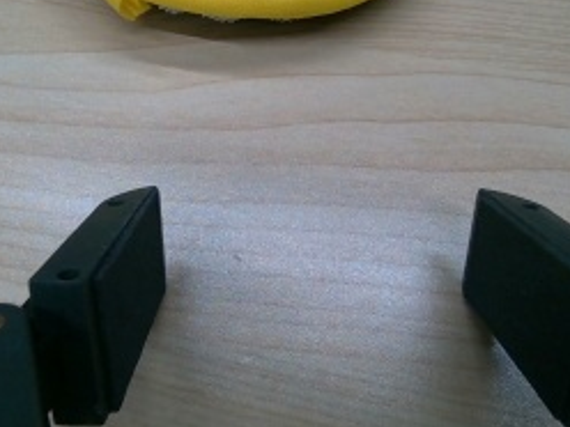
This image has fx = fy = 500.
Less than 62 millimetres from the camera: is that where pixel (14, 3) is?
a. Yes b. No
b

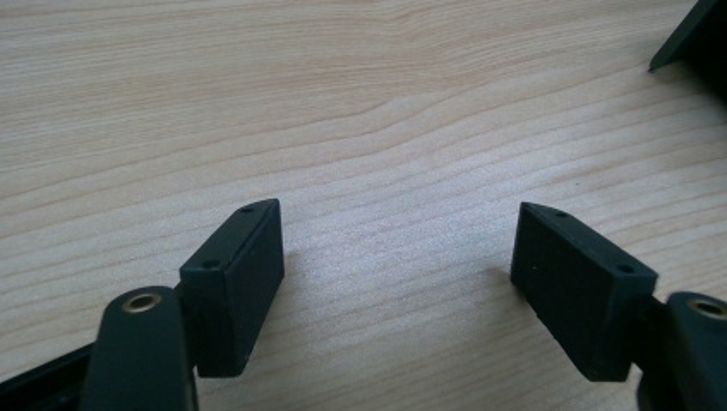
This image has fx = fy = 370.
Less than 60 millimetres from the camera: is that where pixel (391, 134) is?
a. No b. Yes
a

